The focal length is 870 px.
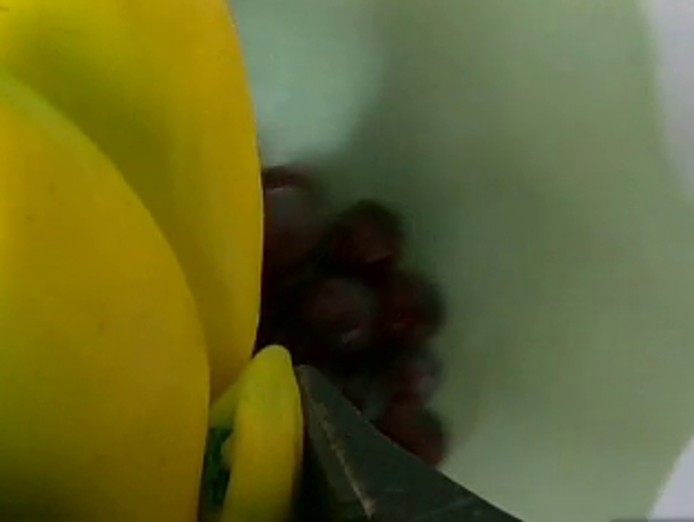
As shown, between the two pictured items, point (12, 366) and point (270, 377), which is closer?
point (12, 366)

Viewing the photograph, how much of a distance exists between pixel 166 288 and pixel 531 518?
0.752 ft

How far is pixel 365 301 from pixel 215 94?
131mm

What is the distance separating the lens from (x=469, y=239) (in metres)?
0.25

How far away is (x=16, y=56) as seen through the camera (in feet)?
0.25

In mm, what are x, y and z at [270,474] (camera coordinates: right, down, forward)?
(-9, 26, 107)

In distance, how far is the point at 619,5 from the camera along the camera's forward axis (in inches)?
8.89

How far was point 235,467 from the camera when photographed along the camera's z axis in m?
0.10

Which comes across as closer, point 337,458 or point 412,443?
point 337,458

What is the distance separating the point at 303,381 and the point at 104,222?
0.06 meters

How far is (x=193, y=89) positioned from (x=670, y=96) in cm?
17.6

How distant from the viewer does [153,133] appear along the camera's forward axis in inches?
3.32

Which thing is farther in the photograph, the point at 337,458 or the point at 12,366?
the point at 337,458

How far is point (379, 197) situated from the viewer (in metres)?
0.24

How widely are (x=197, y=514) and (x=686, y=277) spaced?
18.4cm

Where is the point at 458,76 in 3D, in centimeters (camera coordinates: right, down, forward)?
(2.8, -4.8, 23.5)

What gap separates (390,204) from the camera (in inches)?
9.55

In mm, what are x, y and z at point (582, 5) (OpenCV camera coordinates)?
(56, -62, 226)

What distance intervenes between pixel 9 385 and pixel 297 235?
0.484 ft

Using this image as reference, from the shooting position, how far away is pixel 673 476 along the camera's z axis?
0.27 m

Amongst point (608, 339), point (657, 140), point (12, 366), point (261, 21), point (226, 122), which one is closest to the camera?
point (12, 366)

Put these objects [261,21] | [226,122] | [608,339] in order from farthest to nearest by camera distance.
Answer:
1. [608,339]
2. [261,21]
3. [226,122]

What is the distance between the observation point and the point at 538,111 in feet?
0.78
